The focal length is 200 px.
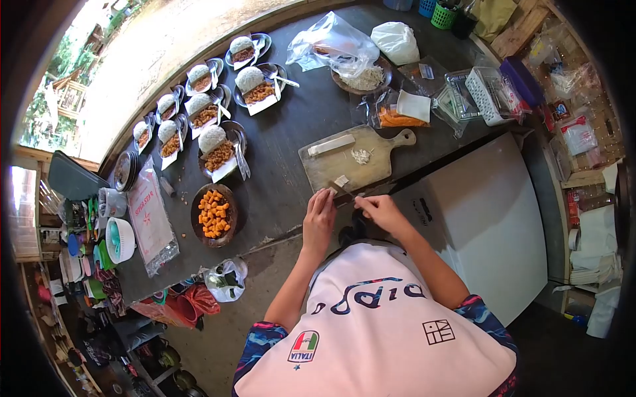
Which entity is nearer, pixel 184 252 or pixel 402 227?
pixel 402 227

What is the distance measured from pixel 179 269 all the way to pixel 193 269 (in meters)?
0.086

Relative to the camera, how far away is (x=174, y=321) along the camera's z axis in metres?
1.264

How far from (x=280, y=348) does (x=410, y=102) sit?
669 mm

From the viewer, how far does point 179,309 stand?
4.422 ft

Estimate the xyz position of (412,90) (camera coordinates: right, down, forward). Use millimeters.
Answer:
(288, -370, 516)

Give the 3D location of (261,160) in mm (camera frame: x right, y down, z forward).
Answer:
(-171, -136, 558)

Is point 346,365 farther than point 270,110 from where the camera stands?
No

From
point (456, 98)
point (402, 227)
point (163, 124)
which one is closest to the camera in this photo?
point (402, 227)

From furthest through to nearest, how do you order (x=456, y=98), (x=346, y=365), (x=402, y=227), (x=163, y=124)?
1. (x=163, y=124)
2. (x=456, y=98)
3. (x=402, y=227)
4. (x=346, y=365)

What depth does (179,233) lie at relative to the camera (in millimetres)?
593

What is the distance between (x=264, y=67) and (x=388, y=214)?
61.8 cm

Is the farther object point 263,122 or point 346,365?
point 263,122

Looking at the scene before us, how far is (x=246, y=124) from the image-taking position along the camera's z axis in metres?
0.574

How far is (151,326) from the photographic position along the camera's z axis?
1557mm

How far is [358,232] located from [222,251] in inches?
41.46

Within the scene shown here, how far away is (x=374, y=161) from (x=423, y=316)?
39.2 centimetres

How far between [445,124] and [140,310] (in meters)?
2.167

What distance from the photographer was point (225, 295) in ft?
3.920

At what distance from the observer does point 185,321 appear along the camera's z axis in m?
1.332

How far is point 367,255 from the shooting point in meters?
0.440

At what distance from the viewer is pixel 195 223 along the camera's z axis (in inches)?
21.96

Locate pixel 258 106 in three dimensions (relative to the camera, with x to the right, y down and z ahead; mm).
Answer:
(-192, -310, 548)
